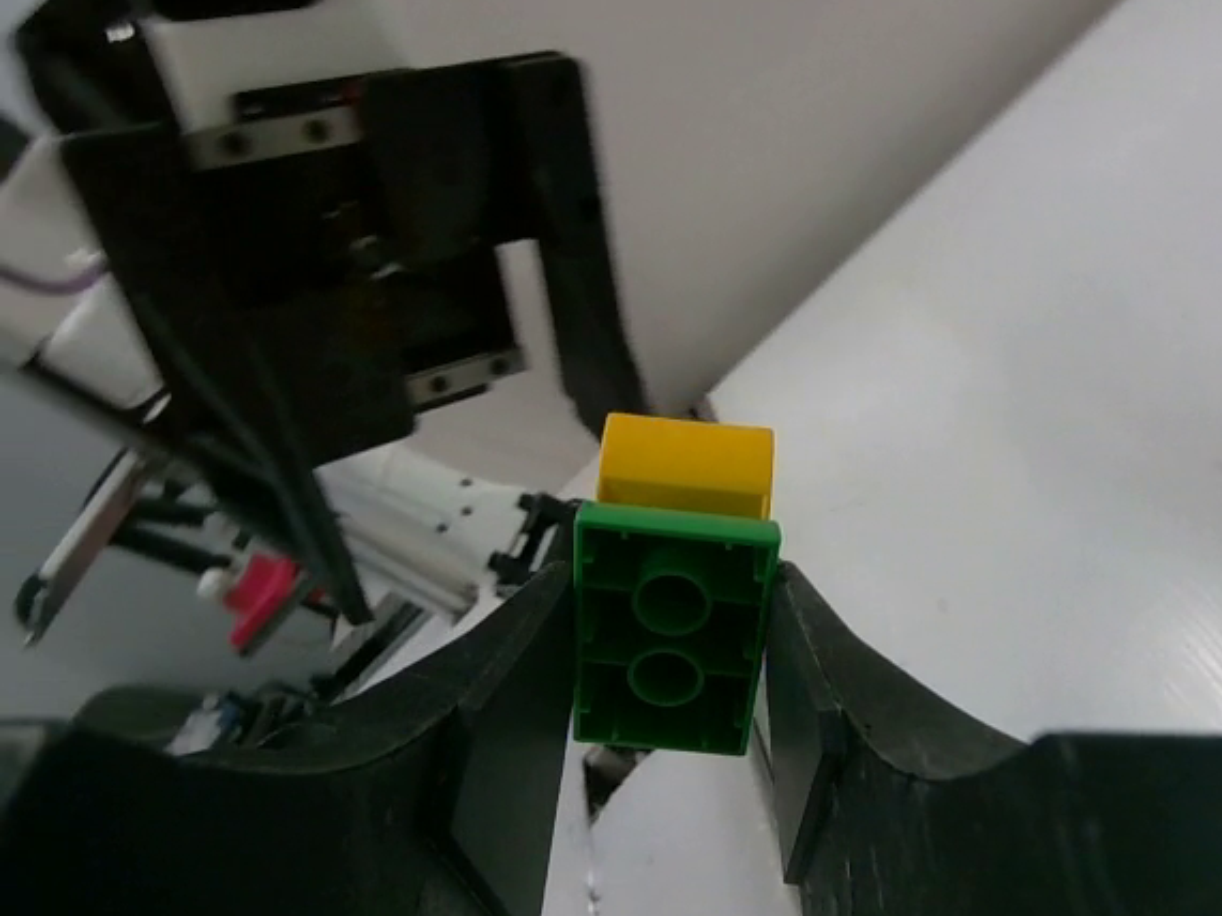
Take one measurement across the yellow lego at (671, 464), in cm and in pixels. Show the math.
Actual size ≈ 3.0 cm
Opposite edges: (602, 457), (771, 475)
Size in pixels = √((771 - 602)² + (475 - 457)²) = 170 px
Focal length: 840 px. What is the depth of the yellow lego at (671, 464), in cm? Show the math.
Depth = focal length · actual size / size in pixels = 840 · 3.0 / 170 = 14.8 cm
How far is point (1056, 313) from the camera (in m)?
0.552
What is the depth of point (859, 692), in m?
0.087
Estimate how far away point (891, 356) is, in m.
0.655
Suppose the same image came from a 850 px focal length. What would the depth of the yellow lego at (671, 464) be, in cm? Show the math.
Depth = focal length · actual size / size in pixels = 850 · 3.0 / 170 = 15.0 cm
